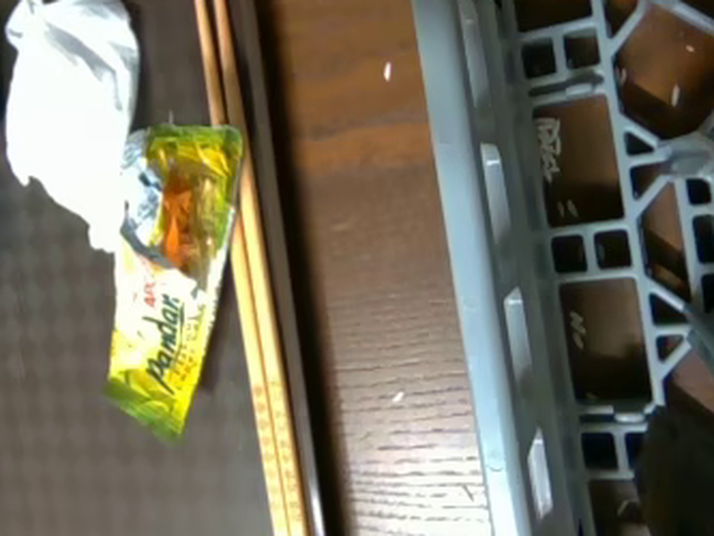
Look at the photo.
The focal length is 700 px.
To reach the yellow-green snack wrapper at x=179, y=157, the hand has to go left.
